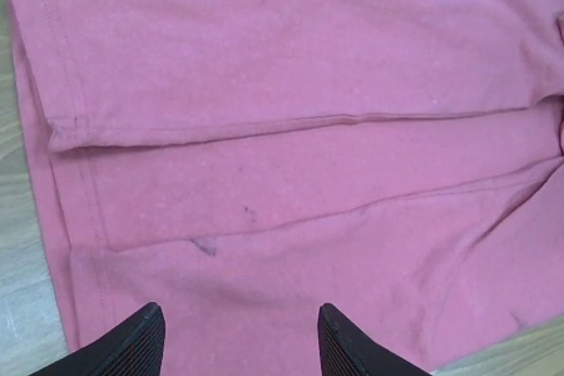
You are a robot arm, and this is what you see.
Input: Teleop check — nudging the hand 0.1 m forward, would it still be short of the cloth near 415,149? Return a boolean.
Output: true
Input: How far sideways must you move the gripper to be aligned with the cloth near 415,149, in meters?
Output: right by 0.112 m
